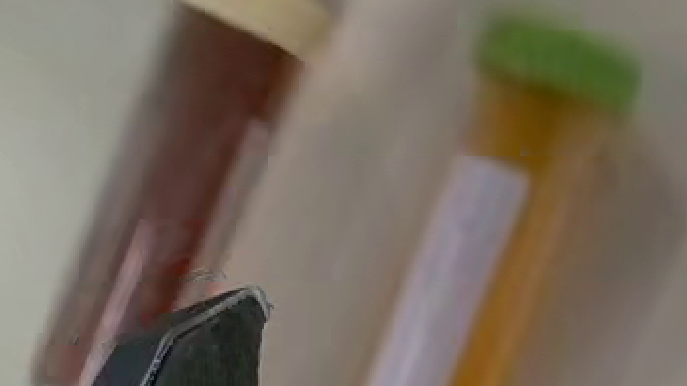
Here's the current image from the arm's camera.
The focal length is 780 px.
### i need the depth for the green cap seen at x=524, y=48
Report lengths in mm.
155 mm, roughly.

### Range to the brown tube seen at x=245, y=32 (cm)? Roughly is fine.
The depth is 16 cm.

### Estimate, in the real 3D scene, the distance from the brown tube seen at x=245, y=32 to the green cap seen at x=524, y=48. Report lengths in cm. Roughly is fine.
It's about 6 cm.

